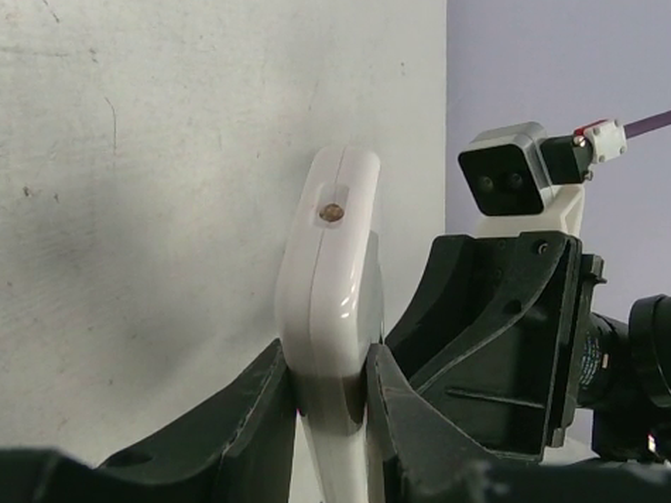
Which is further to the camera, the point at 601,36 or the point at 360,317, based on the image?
the point at 601,36

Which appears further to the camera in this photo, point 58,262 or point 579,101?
point 579,101

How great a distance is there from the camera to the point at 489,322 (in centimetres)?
22.6

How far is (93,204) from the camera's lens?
0.673 ft

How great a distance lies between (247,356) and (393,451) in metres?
0.241

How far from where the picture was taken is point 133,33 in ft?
0.721

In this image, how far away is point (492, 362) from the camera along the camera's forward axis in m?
0.226

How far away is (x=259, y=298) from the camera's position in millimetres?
316

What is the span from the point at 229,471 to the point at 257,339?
24.5 cm

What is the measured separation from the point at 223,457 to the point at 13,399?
5.44 inches

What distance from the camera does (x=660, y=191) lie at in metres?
0.665

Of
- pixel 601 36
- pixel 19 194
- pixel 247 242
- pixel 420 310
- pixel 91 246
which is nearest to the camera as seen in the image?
pixel 19 194

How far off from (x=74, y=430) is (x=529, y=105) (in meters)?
0.649

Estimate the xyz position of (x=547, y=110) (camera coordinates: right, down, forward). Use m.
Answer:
(0.262, -0.173, 0.691)

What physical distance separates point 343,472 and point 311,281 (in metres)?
0.070

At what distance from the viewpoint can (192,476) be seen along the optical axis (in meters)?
0.060

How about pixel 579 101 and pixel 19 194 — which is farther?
pixel 579 101

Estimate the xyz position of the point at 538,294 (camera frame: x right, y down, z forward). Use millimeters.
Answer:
(85, 18, 229)

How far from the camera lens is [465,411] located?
219 mm

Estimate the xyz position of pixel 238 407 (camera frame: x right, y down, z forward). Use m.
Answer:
(-0.017, 0.027, 0.096)

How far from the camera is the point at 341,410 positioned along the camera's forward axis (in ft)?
0.421

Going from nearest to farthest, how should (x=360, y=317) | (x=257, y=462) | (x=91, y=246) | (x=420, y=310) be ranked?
(x=257, y=462) < (x=360, y=317) < (x=91, y=246) < (x=420, y=310)

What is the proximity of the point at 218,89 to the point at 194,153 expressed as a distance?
37 millimetres
